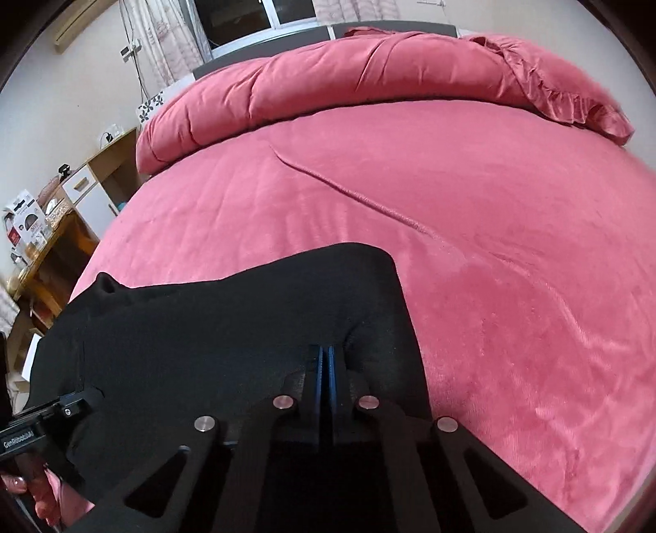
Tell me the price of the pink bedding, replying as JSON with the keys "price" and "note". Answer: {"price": null, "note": "The photo can't show what the bedding cost."}
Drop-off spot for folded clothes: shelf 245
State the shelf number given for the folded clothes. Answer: The folded clothes go on shelf 245.
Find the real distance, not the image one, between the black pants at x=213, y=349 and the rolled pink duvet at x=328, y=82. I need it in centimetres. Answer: ~57 cm.
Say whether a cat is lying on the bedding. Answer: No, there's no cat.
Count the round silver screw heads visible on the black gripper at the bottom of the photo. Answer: There are four round silver screw heads on the gripper.
